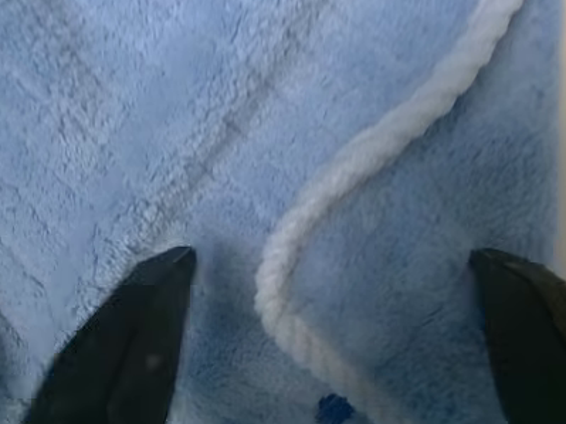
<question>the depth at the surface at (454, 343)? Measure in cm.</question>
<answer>13.9</answer>
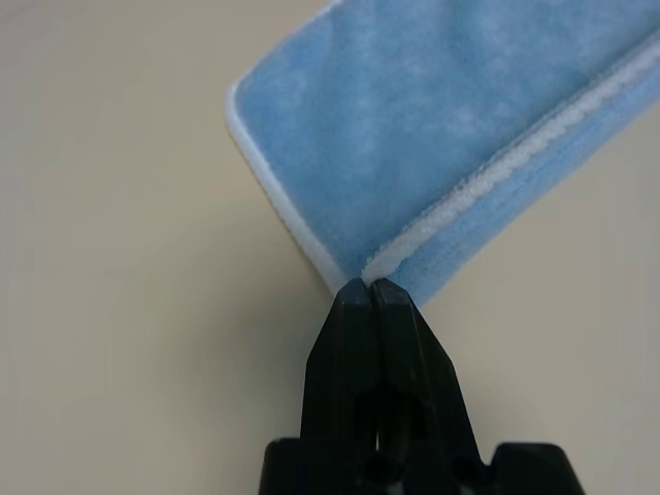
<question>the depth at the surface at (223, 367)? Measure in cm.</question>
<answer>20.8</answer>
